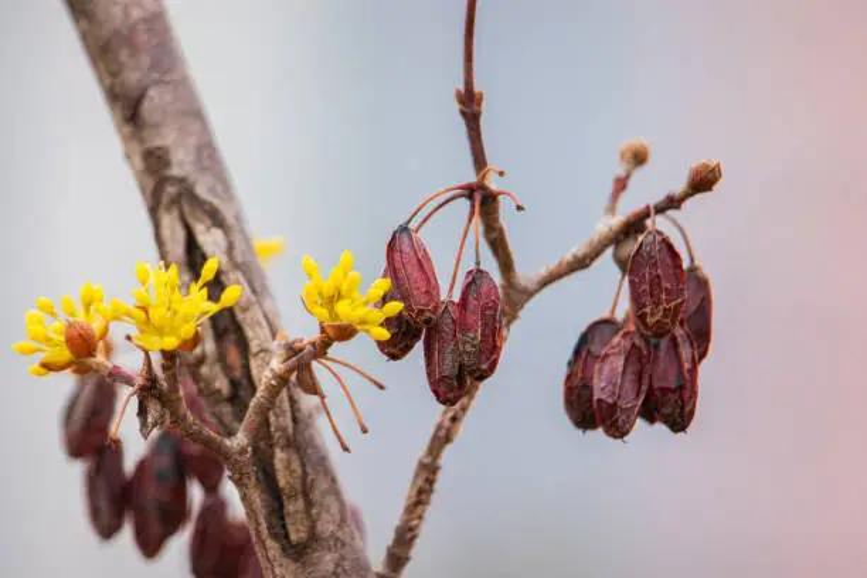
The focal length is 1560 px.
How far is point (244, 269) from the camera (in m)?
0.208
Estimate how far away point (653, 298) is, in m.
0.185
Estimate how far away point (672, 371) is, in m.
0.189
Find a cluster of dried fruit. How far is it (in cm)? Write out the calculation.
Location: (643, 343)
Endpoints: (612, 437), (683, 233)
Apparent size = sqrt((683 - 612)^2 + (437 - 233)^2) = 216 px
Real size ≈ 2.6 cm
Depth = focal length * real size / apparent size = 1560 * 2.6 / 216 = 18.8 cm
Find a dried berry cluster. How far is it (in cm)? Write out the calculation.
Location: (439, 316)
Endpoints: (431, 197), (454, 404)
Apparent size = sqrt((454 - 431)^2 + (404 - 197)^2) = 208 px
Real size ≈ 2.4 cm
Depth = focal length * real size / apparent size = 1560 * 2.4 / 208 = 18.0 cm
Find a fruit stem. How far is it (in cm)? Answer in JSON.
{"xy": [346, 394], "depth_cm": 18.6}
